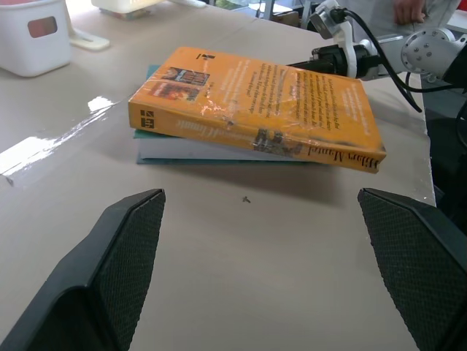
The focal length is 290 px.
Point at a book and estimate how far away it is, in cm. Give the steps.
Position in the image: (232, 100)
Endpoints: (144, 84), (376, 128)
Span in pixels = √((376 - 144)² + (128 - 84)²) = 236 px
Physical span ≈ 22.1 cm
Distance from the camera = focal length × physical span / span in pixels = 290 × 22.1 / 236 = 27.2 cm
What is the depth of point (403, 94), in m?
0.401
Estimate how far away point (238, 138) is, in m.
0.246
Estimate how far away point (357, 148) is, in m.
0.244
